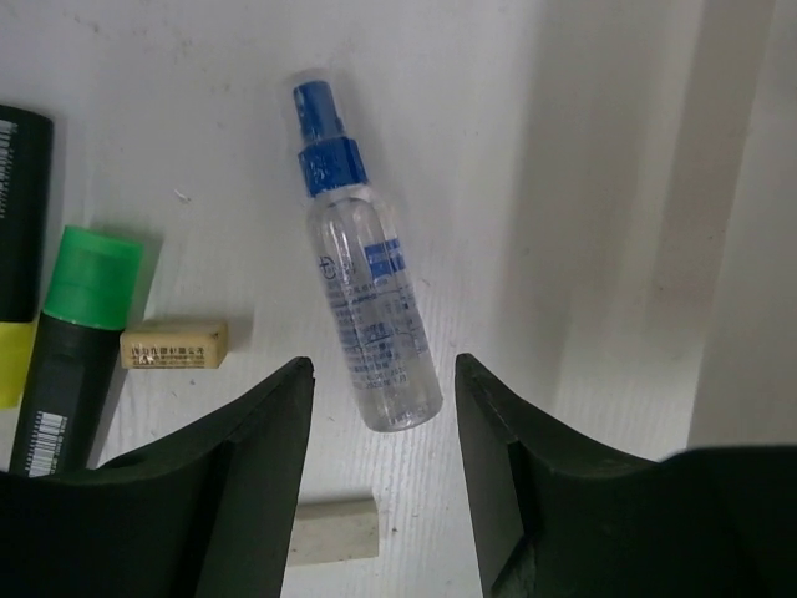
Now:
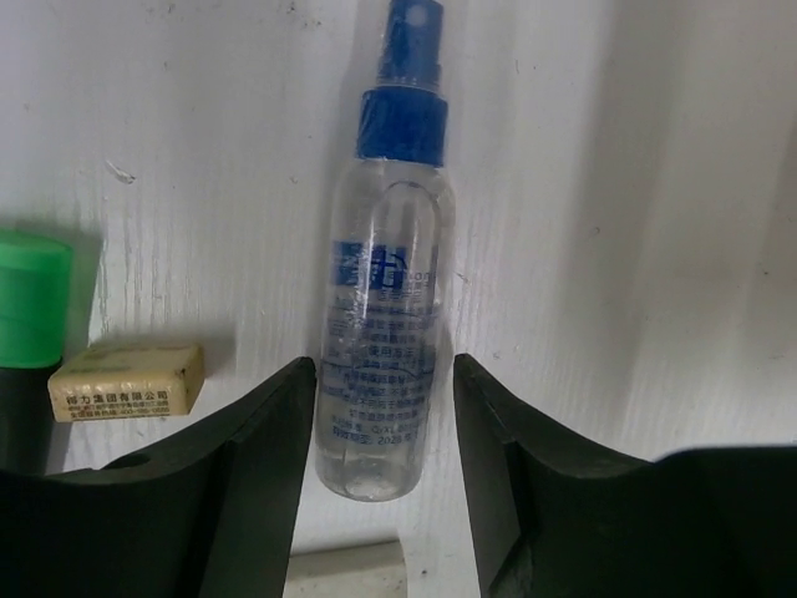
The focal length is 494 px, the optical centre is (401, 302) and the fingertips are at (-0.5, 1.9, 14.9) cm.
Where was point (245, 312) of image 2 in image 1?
[262, 301]
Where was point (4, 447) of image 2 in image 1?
[77, 388]
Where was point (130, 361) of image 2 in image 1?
[178, 327]
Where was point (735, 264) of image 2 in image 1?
[635, 282]
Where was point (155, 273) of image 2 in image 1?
[198, 269]
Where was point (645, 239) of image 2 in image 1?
[565, 260]
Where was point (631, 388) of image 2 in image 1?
[561, 378]
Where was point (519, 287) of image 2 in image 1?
[469, 291]
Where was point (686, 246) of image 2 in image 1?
[596, 267]
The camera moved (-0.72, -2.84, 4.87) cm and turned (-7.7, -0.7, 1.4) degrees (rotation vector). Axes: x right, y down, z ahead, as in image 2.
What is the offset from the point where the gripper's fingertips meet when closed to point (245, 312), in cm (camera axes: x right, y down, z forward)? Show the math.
In image 1: (262, 301)
Lens distortion: small
With the camera's turn undone = (262, 301) rotated by (7.7, 0.7, -1.4) degrees = (266, 238)
Parallax in y = 238 - 312 = -74 px
Pixels from centre = 238 - 302 = -64 px
Depth = (focal length * move down - pixels from centre * move ahead) / parallax = (494 * (-2.84) - (-64) * 4.87) / (-74) = (-1402.96 - (-311.68)) / (-74) = -1091.28 / (-74) = 14.7 cm
Right of the camera = (x - centre x) * depth / focal length = (245 - 401) * 14.7 / 494 = -4.6 cm
Down from the camera = (y - centre y) * depth / focal length = (312 - 302) * 14.7 / 494 = 0.3 cm
Offset = (right, down, depth) - fingertips = (-4.6, 0.3, 14.7) - (-0.5, 1.9, 14.9) = (-4.1, -1.6, -0.2) cm
If I closed now, would that point be between the fingertips? maybe
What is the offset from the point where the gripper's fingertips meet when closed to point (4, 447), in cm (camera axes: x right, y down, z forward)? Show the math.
In image 1: (77, 388)
Lens distortion: small
With the camera's turn undone = (77, 388) rotated by (7.7, 0.7, -1.4) degrees = (92, 328)
Parallax in y = 328 - 447 = -119 px
Pixels from centre = 328 - 302 = 26 px
Depth = (focal length * move down - pixels from centre * move ahead) / parallax = (494 * (-2.84) - 26 * 4.87) / (-119) = (-1402.96 - 126.62) / (-119) = -1529.58 / (-119) = 12.9 cm
Right of the camera ≈ -10.5 cm
Down from the camera ≈ 3.9 cm
Offset = (right, down, depth) - fingertips = (-10.5, 3.9, 12.9) - (-0.5, 1.9, 14.9) = (-10.0, 2.0, -2.0) cm
If I closed now, would that point be between the fingertips? no
